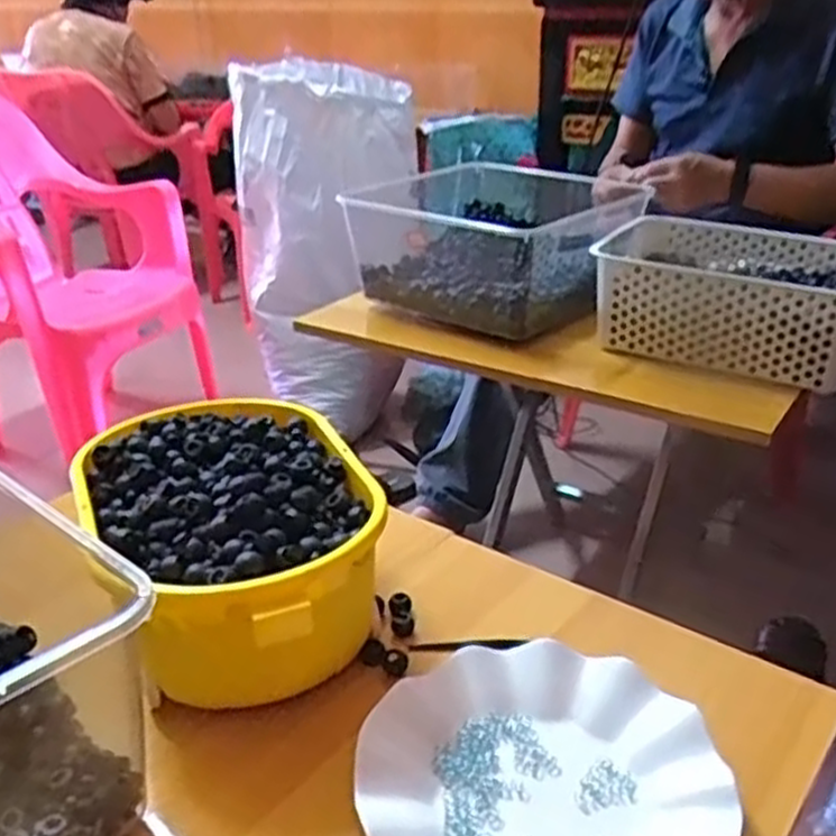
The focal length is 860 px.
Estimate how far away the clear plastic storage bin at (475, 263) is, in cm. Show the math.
Opposite edges: (340, 196), (607, 235)
Actual size ≈ 35.0 cm
Size in the image = √((607 − 340)² + (235 − 196)²) = 270 px
Distance = focal length × actual size / size in the image = 860 × 35.0 / 270 = 111.5 cm
